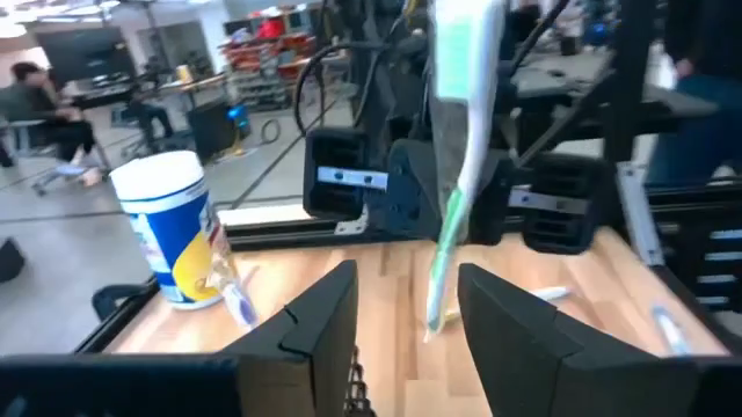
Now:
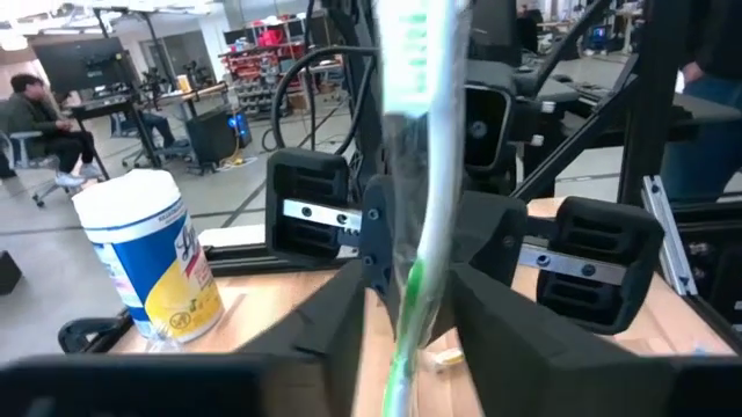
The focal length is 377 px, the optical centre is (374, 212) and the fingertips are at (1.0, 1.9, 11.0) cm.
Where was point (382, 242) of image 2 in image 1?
[406, 192]
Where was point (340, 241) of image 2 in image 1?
[364, 200]
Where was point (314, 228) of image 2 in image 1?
[343, 191]
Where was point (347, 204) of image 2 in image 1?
[370, 168]
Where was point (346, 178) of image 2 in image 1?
[367, 149]
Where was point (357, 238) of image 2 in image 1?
[380, 195]
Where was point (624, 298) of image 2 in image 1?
[585, 225]
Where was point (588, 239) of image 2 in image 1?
[559, 183]
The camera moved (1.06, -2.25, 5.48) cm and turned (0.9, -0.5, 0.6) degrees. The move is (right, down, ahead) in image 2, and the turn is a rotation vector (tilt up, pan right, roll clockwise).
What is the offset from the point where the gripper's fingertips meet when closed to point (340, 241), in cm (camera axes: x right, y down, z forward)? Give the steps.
Match in image 1: (364, 200)
Lens distortion: small
Without the rotation = (364, 200) rotated by (-0.9, 0.5, -0.6) degrees = (367, 206)
Disparity in y = 206 − 241 = -35 px
Pixels from centre = 206 − 212 = -6 px
Depth = (focal length × move down − pixels from centre × move ahead) / disparity = (377 × (-2.25) − (-6) × 5.48) / (-35) = (-848.25 − (-32.88)) / (-35) = -815.37 / (-35) = 23.3 cm
Right of the camera = (x − centre x) × depth / focal length = (340 − 374) × 23.3 / 377 = -2.1 cm
Down from the camera = (y − centre y) × depth / focal length = (241 − 212) × 23.3 / 377 = 1.8 cm
Offset = (right, down, depth) − fingertips = (-2.1, 1.8, 23.3) − (1.0, 1.9, 11.0) = (-3.1, -0.1, 12.3) cm
If I closed now, would that point be between the fingertips? no
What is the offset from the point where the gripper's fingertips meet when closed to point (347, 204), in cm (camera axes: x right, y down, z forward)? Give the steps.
Match in image 1: (370, 168)
Lens distortion: small
Without the rotation = (370, 168) rotated by (-0.9, 0.5, -0.6) degrees = (373, 174)
Disparity in y = 174 − 204 = -30 px
Pixels from centre = 174 − 212 = -38 px
Depth = (focal length × move down − pixels from centre × move ahead) / disparity = (377 × (-2.25) − (-38) × 5.48) / (-30) = (-848.25 − (-208.24)) / (-30) = -640.01 / (-30) = 21.3 cm
Right of the camera = (x − centre x) × depth / focal length = (347 − 374) × 21.3 / 377 = -1.5 cm
Down from the camera = (y − centre y) × depth / focal length = (204 − 212) × 21.3 / 377 = -0.5 cm
Offset = (right, down, depth) − fingertips = (-1.5, -0.5, 21.3) − (1.0, 1.9, 11.0) = (-2.5, -2.4, 10.3) cm
If I closed now, would that point be between the fingertips? no
